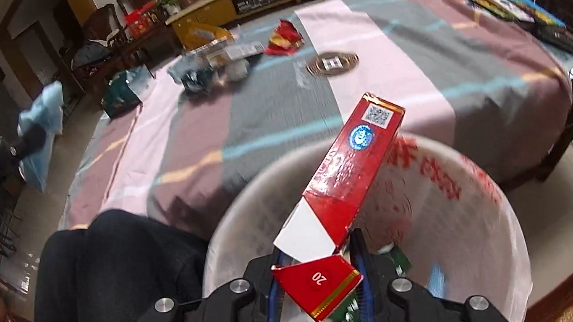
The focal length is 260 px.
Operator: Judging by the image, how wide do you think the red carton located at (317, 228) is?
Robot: 22 mm
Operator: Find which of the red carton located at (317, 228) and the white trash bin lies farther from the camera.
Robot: The white trash bin
